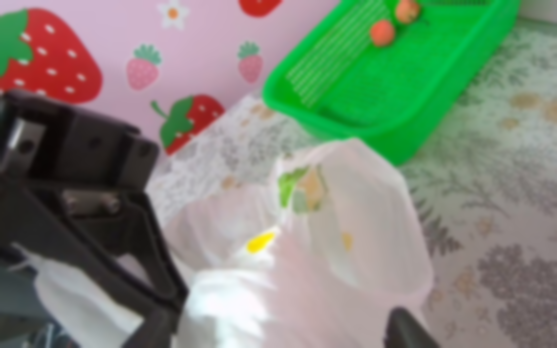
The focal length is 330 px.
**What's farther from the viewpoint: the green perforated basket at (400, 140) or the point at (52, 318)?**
In terms of distance to the camera, between the green perforated basket at (400, 140) and the point at (52, 318) the larger belongs to the green perforated basket at (400, 140).

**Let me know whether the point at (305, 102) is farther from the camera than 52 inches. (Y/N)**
N

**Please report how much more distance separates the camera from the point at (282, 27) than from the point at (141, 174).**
The depth gap between the point at (141, 174) and the farther point at (282, 27) is 22.5 inches.

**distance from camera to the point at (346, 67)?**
The point at (346, 67) sits 22.8 inches from the camera.

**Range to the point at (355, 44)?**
Seen from the camera, the point at (355, 44) lies at a depth of 22.7 inches.

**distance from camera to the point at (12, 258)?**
The distance between the lens and the point at (12, 258) is 4.9 inches.

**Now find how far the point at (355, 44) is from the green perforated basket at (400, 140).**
distance from the green perforated basket at (400, 140) to the point at (355, 44) is roughly 11.1 inches

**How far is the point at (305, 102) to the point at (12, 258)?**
The point at (305, 102) and the point at (12, 258) are 18.7 inches apart.

